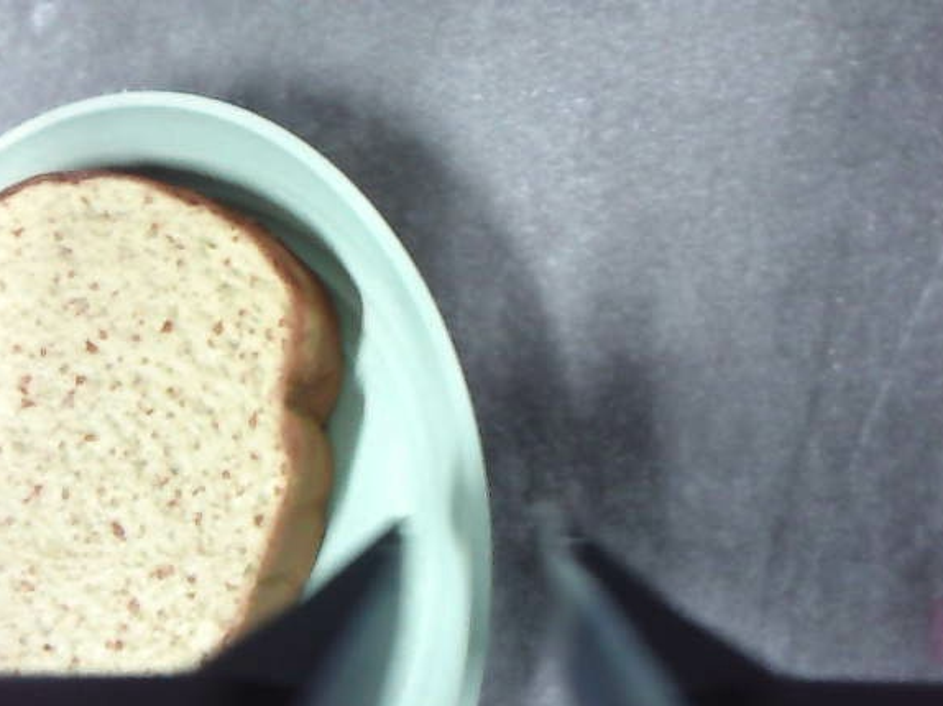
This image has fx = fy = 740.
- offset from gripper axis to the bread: left 74 mm, then up 22 mm
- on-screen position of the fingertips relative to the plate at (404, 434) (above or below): below
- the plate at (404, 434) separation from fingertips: 33 mm
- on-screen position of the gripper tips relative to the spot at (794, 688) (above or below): above
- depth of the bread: 162 mm
